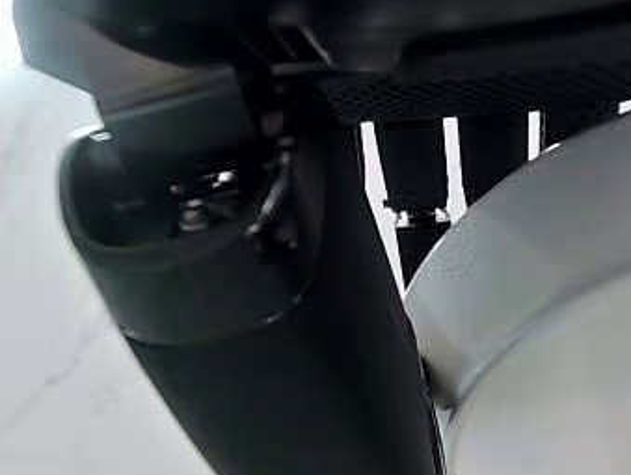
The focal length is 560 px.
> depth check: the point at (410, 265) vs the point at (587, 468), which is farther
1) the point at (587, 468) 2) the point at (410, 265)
2)
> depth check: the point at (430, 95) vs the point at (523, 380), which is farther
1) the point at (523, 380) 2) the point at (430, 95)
1)
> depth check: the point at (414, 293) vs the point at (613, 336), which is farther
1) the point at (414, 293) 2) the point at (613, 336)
1)
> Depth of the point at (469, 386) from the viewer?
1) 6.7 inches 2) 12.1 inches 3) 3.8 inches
3)
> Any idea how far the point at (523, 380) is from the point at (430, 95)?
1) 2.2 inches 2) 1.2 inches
1)
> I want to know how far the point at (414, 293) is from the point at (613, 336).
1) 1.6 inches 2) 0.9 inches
1)
